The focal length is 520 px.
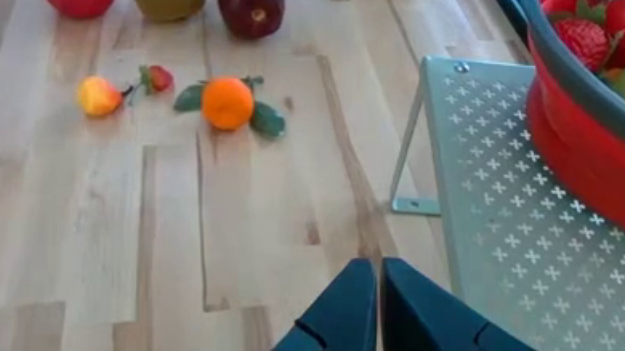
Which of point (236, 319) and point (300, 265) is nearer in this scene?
point (236, 319)

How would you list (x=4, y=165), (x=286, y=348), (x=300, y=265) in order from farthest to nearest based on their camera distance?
(x=4, y=165) > (x=300, y=265) > (x=286, y=348)

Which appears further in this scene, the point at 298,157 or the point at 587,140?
the point at 298,157

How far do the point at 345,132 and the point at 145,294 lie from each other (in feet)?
0.709

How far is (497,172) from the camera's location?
0.868ft

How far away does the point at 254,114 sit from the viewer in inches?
18.11

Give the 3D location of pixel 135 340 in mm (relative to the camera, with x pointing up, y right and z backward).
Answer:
(-105, -112, -331)

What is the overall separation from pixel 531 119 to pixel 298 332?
23.9cm

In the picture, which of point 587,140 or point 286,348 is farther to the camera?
point 587,140

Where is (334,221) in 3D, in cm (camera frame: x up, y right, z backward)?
(-3.6, 1.7, -40.2)

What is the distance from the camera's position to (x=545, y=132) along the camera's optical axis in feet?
0.837

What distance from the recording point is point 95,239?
1.232 ft

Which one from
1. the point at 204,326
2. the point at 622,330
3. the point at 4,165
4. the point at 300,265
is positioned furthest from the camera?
the point at 4,165

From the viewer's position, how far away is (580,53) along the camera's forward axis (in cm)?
24.4

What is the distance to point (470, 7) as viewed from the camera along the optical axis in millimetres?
615

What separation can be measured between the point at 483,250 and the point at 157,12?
0.412 m

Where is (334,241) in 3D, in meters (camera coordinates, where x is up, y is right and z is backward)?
(-0.049, 0.017, -0.390)

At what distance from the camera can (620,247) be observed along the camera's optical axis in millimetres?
236

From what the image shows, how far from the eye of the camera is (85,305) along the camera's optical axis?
1.125 ft

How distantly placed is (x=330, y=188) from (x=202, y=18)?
252 millimetres

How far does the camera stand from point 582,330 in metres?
0.208

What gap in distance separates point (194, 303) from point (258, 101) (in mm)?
201

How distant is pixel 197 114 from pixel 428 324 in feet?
1.358
